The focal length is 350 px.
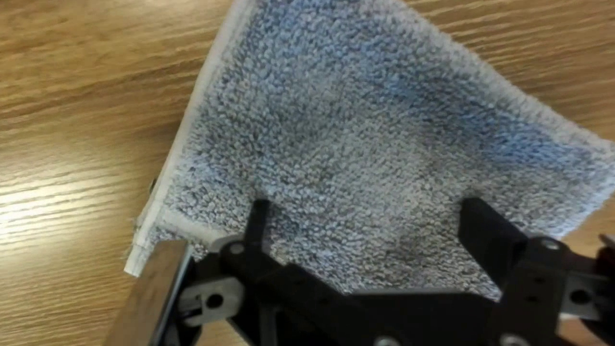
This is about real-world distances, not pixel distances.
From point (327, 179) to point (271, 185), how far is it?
0.026 m

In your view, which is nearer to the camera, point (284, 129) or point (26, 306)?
point (284, 129)

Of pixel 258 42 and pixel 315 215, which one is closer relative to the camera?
pixel 258 42

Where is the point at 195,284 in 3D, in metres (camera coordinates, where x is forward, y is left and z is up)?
(0.107, 0.035, -0.033)

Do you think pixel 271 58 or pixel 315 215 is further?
pixel 315 215

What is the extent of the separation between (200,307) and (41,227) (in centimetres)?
13.3

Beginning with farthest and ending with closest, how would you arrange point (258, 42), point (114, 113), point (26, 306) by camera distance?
point (26, 306) > point (114, 113) > point (258, 42)

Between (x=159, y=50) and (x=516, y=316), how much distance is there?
0.159m

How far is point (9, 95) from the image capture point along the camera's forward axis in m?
0.163

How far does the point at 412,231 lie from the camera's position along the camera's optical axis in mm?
165

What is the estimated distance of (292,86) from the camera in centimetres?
14.5

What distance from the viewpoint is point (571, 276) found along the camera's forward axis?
0.111m

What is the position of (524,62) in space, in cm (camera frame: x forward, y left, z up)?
(14.9, -9.1, 4.7)

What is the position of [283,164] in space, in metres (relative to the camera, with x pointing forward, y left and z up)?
(0.156, 0.011, 0.004)

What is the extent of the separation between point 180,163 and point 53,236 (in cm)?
9.2

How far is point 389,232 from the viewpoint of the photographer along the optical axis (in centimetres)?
16.6

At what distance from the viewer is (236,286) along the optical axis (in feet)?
0.350

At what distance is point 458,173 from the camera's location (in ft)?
0.505

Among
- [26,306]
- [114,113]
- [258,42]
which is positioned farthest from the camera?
[26,306]

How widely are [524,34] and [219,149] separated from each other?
0.449ft

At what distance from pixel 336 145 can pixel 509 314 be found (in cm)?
9.3

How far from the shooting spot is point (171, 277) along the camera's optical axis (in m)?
0.098

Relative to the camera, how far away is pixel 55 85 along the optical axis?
0.526ft
